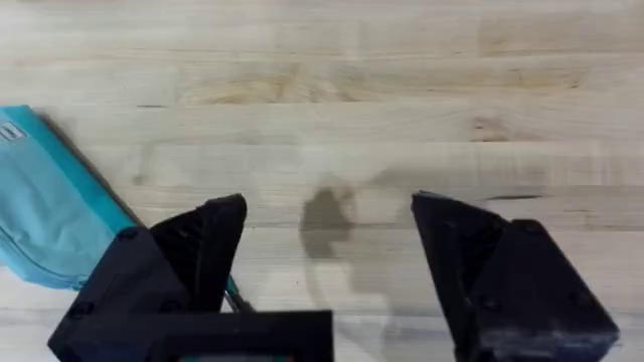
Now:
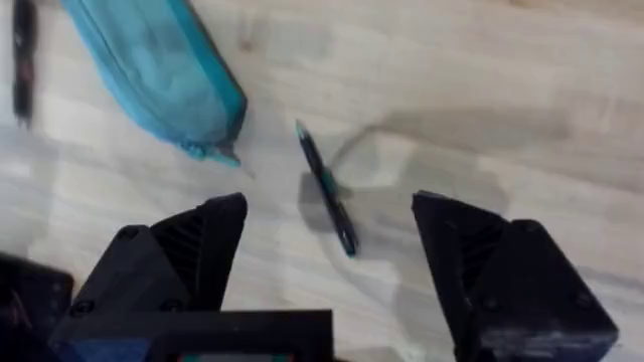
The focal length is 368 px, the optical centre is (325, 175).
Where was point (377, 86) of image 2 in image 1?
[255, 189]
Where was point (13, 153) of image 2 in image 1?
out of view
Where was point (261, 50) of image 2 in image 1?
[150, 182]
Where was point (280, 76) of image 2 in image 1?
[170, 200]
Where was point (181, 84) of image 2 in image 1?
[71, 232]
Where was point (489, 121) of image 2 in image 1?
[355, 195]
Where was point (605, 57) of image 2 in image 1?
[429, 123]
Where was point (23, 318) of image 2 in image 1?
out of view
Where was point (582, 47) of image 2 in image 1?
[408, 119]
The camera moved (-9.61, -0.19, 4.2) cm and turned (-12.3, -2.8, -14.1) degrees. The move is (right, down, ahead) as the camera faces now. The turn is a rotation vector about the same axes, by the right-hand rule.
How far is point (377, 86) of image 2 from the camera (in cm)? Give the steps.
Match in image 1: (255, 189)
Lens distortion: small
Corrected for the turn = (255, 189) rotated by (12.3, 2.8, 14.1) degrees = (281, 95)
Shift in x = 281 - 377 = -96 px
Pixels from centre = 281 - 325 = -44 px
Depth = (focal length * move right - pixels from centre * move ahead) / shift = (368 * (-9.61) - (-44) * 4.2) / (-96) = (-3536.48 - (-184.8)) / (-96) = -3351.68 / (-96) = 34.9 cm
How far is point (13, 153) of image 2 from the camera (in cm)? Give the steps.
Match in image 1: out of view, so can't triangulate
Depth ≈ 41.2 cm
